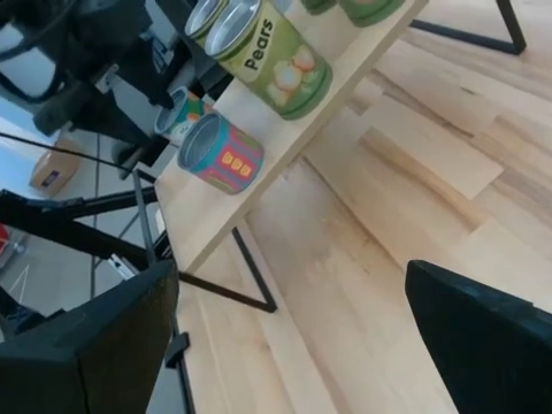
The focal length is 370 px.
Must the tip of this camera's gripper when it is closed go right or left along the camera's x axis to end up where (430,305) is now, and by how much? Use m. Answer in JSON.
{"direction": "right", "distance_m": 0.033}

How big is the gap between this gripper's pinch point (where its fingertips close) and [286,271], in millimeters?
385

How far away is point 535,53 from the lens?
38.9cm

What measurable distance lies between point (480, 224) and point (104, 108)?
370 millimetres

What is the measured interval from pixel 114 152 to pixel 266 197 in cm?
50.4

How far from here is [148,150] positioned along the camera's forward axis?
87.7cm

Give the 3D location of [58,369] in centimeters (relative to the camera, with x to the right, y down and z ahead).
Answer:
(-3.1, 2.3, 5.2)

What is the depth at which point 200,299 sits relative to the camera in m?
0.59

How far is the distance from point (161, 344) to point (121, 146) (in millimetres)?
895

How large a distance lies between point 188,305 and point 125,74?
0.36 meters

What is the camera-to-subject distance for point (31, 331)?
6.3 centimetres

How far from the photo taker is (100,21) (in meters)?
0.32

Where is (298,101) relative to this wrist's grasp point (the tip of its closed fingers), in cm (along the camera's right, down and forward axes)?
(1.4, -11.5, 23.4)

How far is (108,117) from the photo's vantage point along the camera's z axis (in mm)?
359

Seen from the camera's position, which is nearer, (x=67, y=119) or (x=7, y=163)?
(x=67, y=119)

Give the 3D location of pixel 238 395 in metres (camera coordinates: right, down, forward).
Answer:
(-0.046, 0.232, 0.456)

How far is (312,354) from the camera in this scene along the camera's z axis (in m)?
0.41

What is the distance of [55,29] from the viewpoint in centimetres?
31.6

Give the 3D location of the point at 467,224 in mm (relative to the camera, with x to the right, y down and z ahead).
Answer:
(181, 17, 360)

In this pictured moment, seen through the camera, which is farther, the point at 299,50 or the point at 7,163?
the point at 7,163

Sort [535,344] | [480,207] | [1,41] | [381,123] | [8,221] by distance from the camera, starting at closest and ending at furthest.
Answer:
[535,344] < [1,41] < [480,207] < [381,123] < [8,221]

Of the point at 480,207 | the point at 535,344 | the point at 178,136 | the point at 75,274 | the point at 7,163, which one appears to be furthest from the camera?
the point at 7,163

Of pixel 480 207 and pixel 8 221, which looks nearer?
pixel 480 207

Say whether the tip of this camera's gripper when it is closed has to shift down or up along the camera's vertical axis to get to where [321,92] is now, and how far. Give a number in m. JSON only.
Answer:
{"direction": "up", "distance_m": 0.124}

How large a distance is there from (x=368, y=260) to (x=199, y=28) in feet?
0.96

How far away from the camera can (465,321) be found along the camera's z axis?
8.3 centimetres

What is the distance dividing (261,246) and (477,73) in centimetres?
34.3
